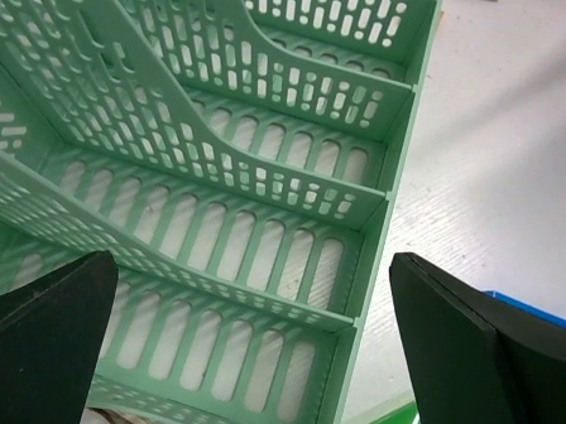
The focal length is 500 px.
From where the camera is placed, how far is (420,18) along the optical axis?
1.224 feet

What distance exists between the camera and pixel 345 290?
14.55 inches

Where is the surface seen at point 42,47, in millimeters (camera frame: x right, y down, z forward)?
(-125, -85, 251)

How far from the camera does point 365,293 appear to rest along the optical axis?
0.938ft

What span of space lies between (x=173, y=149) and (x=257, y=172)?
0.059 m

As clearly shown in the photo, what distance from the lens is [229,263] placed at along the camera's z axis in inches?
14.66

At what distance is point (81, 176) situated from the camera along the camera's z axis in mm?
383

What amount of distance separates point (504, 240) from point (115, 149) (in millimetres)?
309

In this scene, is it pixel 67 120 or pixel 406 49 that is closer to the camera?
pixel 67 120

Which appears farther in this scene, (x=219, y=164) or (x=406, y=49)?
(x=406, y=49)

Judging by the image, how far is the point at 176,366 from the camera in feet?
1.138

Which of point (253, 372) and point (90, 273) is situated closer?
point (90, 273)

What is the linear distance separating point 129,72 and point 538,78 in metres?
0.362

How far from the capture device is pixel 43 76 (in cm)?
28.3

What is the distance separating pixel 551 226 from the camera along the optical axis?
39.6 cm

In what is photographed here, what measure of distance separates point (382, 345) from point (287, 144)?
0.561ft

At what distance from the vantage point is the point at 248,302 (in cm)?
33.4

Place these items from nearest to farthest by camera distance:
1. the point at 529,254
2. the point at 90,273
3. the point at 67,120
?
the point at 90,273 < the point at 67,120 < the point at 529,254

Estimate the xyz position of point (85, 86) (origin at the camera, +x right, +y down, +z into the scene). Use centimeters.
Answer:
(-11.6, -7.3, 28.4)

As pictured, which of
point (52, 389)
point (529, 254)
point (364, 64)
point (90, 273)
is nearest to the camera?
point (52, 389)

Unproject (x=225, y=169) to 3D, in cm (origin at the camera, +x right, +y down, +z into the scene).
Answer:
(-4.0, -2.9, 33.9)

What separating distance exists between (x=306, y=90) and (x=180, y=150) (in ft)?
0.339

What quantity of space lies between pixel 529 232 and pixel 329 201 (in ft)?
0.571
